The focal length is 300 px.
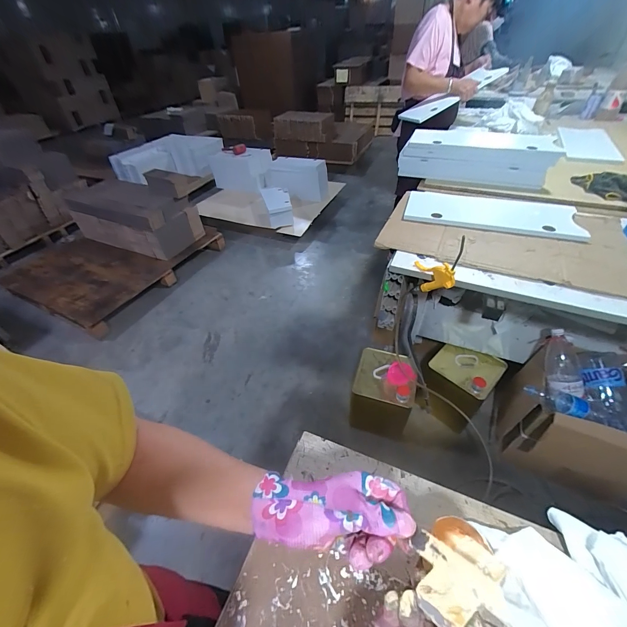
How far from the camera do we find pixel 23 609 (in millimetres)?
146

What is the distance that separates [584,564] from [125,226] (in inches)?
116.02

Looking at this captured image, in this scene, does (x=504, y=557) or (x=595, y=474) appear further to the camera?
(x=595, y=474)

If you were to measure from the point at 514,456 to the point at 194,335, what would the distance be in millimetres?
1761

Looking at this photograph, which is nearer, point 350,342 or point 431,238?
point 431,238

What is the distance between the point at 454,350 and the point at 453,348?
0.038 ft

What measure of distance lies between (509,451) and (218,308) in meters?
1.781

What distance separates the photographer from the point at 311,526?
0.267m

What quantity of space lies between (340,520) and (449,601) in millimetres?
93

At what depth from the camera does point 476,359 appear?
1.249 metres

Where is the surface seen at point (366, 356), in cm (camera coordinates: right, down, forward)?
(22.9, 18.7, 130.3)

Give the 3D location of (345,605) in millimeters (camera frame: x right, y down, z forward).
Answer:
(33, 307, 314)

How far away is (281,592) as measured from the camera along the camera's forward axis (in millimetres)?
324

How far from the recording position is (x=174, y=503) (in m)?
0.293

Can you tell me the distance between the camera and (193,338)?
1.886 meters

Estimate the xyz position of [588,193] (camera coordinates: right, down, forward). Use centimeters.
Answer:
(94.5, -41.1, 102.7)

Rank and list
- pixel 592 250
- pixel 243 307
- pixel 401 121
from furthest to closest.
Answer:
pixel 243 307 > pixel 401 121 > pixel 592 250

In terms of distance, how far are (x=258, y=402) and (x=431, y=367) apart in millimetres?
859

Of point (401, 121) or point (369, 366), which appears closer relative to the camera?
point (369, 366)

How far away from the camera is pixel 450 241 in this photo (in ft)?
2.804

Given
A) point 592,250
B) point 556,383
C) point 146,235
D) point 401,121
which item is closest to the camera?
point 592,250

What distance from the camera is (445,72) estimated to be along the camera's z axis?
5.025 ft

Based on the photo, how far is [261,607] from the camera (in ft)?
1.034
